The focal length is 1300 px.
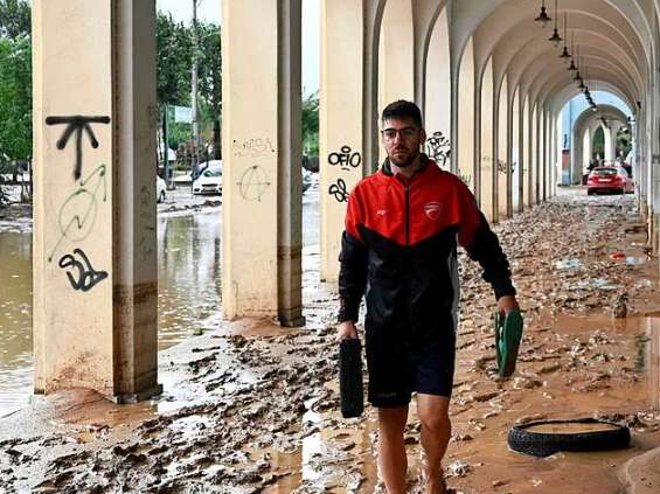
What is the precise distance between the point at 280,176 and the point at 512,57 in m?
27.1

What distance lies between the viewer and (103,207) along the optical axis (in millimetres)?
9357

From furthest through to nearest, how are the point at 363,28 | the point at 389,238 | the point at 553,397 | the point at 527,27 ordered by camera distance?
1. the point at 527,27
2. the point at 363,28
3. the point at 553,397
4. the point at 389,238

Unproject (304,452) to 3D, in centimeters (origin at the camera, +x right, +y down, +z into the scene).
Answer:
(-15, 119, 747)

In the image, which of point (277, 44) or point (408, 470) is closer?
point (408, 470)

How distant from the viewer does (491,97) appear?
39414mm

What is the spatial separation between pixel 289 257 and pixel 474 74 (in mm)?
21275

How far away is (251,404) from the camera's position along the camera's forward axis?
9.06 meters

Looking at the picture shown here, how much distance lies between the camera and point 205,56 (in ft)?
215

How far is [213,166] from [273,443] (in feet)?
149

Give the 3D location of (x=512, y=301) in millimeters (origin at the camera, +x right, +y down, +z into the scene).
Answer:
(839, 252, 5946)

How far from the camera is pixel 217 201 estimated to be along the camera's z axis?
47774mm

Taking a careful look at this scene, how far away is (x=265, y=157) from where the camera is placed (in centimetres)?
1384

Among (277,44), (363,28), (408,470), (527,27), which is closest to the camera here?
(408,470)

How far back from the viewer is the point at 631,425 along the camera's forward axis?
793 centimetres

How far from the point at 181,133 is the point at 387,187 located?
75029 mm

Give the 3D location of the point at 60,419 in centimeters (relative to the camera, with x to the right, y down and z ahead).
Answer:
(-179, 115, 865)

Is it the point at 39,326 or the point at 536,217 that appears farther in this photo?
the point at 536,217

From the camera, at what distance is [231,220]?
13.8 m

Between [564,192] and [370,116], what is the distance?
58319 mm

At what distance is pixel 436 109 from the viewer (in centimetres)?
2982

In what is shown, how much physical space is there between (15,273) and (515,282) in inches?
304

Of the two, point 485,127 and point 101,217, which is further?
point 485,127
